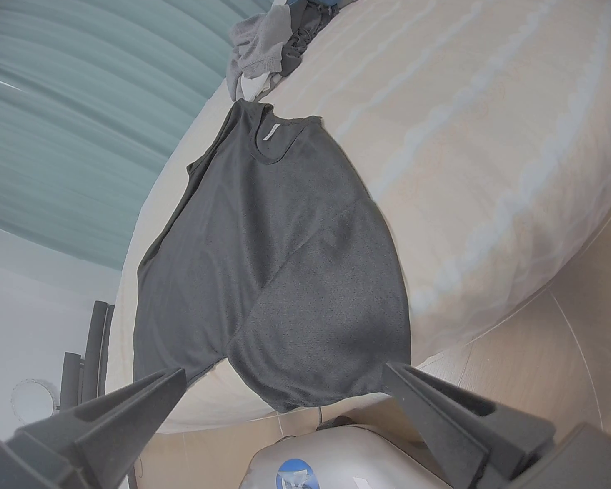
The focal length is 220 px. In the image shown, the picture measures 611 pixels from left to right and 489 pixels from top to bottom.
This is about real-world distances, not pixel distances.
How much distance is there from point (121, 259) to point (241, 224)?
106.07 inches

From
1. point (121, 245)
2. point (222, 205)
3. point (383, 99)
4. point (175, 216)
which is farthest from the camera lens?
point (121, 245)

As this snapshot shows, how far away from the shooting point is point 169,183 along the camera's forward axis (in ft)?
2.48

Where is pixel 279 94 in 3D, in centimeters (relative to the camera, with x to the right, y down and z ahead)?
(-4.1, -27.5, 35.3)

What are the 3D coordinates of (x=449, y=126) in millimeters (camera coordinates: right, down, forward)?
(103, -84, 130)

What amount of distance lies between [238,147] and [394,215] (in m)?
0.29

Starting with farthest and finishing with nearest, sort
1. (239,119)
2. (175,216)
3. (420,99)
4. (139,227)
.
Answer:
(139,227) > (175,216) > (239,119) > (420,99)

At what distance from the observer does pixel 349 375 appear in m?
0.14

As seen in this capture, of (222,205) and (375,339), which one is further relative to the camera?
(222,205)

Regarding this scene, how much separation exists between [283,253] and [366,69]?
0.24m

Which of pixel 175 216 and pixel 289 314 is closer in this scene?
pixel 289 314

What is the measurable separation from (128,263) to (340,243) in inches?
48.27

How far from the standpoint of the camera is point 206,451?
68.7 centimetres

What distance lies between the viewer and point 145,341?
35.2cm

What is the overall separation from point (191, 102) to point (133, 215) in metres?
1.21

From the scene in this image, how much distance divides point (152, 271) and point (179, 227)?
16.3 cm

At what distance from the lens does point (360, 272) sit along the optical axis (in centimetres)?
14.0

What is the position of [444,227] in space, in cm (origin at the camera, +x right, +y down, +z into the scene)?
(8.4, -1.1, 12.0)

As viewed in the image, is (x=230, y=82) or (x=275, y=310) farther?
(x=230, y=82)

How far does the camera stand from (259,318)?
0.568ft

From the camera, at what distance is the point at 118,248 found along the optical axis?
187.0 cm

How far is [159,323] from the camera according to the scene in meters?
0.32

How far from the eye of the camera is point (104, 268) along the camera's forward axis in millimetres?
1902
